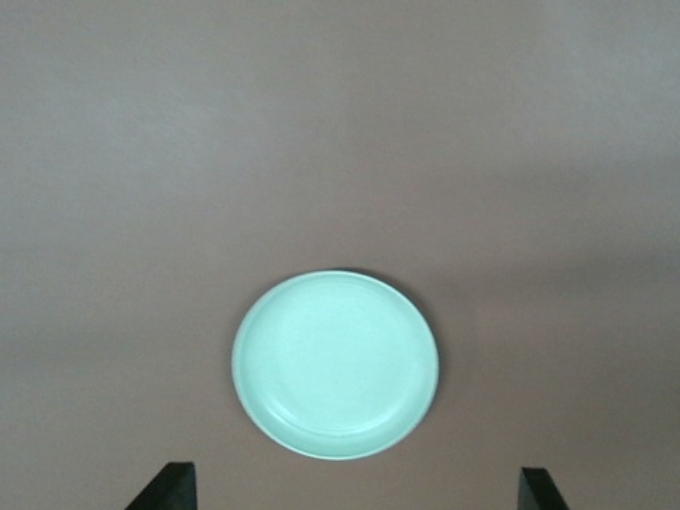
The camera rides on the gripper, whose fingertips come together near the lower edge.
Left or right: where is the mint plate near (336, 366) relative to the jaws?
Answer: Left.
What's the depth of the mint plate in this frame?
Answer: 559mm.
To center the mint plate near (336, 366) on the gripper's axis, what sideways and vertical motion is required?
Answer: Left 49mm, down 53mm.
